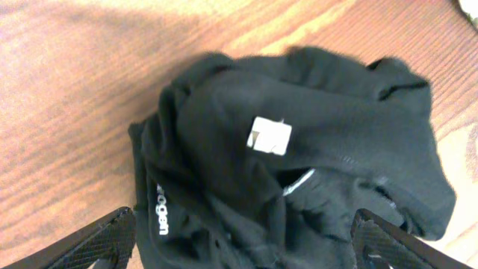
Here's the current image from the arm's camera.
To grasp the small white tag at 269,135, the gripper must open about 30 mm.
